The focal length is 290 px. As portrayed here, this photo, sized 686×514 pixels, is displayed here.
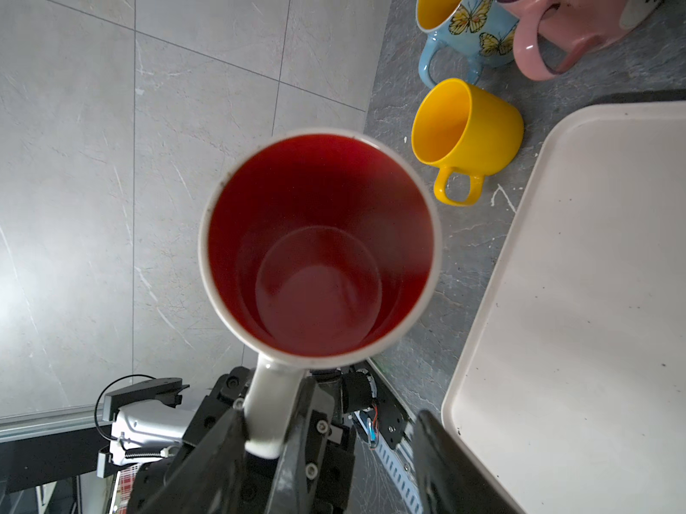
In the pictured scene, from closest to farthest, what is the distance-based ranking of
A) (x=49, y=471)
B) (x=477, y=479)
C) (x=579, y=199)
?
(x=477, y=479) → (x=579, y=199) → (x=49, y=471)

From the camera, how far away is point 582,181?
286 mm

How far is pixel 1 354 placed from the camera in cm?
51.7

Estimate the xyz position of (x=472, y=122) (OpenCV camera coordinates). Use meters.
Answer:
(0.123, -0.122, 0.286)

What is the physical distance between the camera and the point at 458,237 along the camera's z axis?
0.405 metres

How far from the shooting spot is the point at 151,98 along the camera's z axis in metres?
0.506

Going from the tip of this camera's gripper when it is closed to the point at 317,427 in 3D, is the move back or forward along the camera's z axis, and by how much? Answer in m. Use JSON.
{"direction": "forward", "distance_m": 0.065}

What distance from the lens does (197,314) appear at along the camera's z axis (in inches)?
26.36

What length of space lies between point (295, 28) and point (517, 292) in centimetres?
60.3

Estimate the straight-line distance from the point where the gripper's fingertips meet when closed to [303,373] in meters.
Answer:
0.020

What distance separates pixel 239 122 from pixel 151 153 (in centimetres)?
17.4

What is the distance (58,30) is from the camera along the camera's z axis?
426 mm

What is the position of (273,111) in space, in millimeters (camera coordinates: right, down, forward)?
(-151, -290, 605)

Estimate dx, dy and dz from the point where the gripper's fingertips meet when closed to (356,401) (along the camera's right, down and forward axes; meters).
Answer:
(0.028, 0.193, 0.426)

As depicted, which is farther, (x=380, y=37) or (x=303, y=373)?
(x=380, y=37)

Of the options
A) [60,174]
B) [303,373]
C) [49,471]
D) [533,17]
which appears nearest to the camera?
[303,373]

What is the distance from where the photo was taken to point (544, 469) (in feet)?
0.987

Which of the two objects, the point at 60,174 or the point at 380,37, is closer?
the point at 60,174

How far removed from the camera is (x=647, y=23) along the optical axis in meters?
0.257

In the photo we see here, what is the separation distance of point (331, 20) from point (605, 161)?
570 mm

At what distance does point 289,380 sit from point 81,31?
0.645 metres

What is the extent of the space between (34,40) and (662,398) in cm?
85.1

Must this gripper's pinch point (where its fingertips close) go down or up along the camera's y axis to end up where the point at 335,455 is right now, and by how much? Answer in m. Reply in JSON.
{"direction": "down", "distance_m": 0.066}

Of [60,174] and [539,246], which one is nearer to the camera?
[539,246]

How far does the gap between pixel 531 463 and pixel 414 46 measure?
22.64 inches

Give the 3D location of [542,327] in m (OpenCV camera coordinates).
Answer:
(0.203, 0.068, 0.308)

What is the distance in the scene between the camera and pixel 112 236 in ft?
1.780
